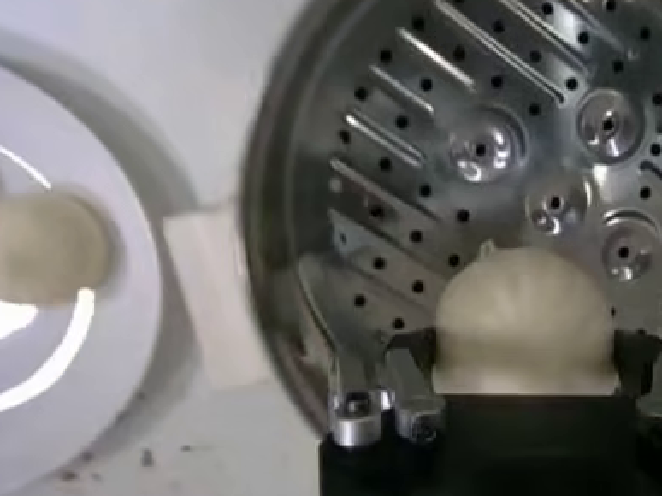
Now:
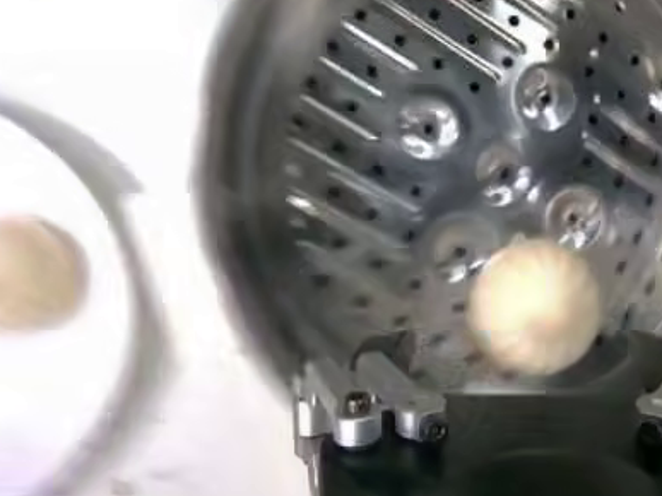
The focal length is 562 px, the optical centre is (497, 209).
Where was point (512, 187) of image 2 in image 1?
[564, 215]
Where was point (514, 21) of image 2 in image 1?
[583, 38]
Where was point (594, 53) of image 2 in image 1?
out of view
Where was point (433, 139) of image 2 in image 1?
[485, 162]
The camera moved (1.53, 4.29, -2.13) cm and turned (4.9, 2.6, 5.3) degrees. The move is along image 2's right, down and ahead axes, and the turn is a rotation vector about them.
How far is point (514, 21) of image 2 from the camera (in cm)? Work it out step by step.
In image 1: (583, 38)
Lens distortion: small
Corrected for the turn = (583, 38) rotated by (-4.9, -2.6, -5.3) degrees = (542, 84)
Disparity in y = 84 - 21 = 63 px
Pixels from centre = 84 - 209 = -125 px
Depth = (focal length * move down - pixels from centre * move ahead) / disparity = (562 * 4.29 - (-125) * (-2.13)) / 63 = (2410.98 - 266.25) / 63 = 2144.73 / 63 = 34.0 cm
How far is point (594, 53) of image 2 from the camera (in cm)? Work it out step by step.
In image 1: out of view, so can't triangulate
Estimated depth ≈ 35.0 cm
